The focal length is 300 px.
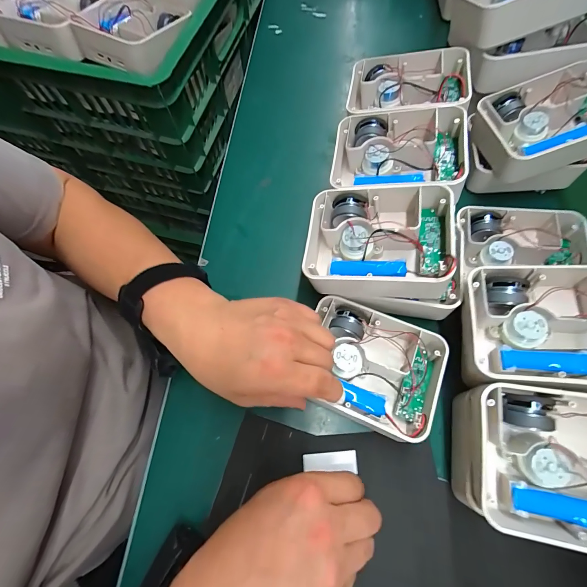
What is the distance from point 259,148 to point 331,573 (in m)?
0.50

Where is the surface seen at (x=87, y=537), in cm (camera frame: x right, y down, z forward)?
(-17.5, 20.7, 26.9)

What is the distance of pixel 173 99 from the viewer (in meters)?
0.41

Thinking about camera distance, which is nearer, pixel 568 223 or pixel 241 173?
pixel 568 223

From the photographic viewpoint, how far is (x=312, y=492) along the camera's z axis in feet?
0.71

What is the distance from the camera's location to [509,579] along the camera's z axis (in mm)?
251

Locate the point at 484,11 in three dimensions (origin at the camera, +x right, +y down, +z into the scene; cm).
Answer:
(20.7, -30.5, 31.7)

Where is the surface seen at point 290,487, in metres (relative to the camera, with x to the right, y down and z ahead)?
(-0.002, 0.140, 0.222)

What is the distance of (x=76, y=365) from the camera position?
0.25 metres

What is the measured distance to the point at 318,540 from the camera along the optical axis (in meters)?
0.20

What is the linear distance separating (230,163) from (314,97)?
186 mm

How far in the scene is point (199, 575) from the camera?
8.03 inches

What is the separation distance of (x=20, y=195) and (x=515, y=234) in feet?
1.49

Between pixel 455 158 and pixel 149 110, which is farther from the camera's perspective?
pixel 149 110

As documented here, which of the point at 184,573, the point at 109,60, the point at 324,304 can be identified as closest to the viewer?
the point at 184,573

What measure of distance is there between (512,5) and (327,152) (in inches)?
9.44

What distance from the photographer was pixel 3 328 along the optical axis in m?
0.20

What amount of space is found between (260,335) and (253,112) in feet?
1.43

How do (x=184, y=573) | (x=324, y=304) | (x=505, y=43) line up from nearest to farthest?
(x=184, y=573) < (x=324, y=304) < (x=505, y=43)

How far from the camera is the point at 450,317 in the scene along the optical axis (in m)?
0.30

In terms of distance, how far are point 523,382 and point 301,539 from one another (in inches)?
7.66

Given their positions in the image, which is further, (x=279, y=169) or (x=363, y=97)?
(x=279, y=169)

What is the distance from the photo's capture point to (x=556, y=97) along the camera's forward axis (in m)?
0.33
